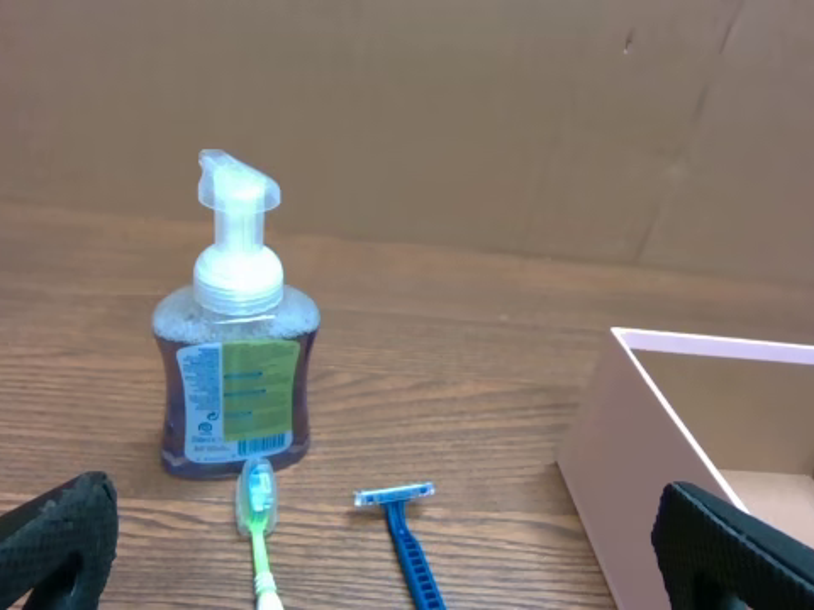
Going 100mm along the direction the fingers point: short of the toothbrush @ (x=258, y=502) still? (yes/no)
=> Yes.
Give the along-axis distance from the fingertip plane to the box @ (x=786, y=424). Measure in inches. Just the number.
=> 8.2
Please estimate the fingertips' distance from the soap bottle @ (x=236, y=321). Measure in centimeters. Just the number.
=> 18.0
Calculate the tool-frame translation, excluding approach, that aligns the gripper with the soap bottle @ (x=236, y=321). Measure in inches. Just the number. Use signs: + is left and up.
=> 2.8, -1.9
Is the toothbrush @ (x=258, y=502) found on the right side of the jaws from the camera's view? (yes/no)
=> No.
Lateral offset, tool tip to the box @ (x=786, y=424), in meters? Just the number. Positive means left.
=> -0.251
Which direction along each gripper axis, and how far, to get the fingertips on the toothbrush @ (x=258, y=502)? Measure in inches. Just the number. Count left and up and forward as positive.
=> 2.6, -5.4, 5.2
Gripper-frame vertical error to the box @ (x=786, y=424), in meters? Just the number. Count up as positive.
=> -0.147
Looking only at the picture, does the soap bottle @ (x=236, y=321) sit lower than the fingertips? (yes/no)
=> No.
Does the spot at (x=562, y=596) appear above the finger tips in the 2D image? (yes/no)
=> No.
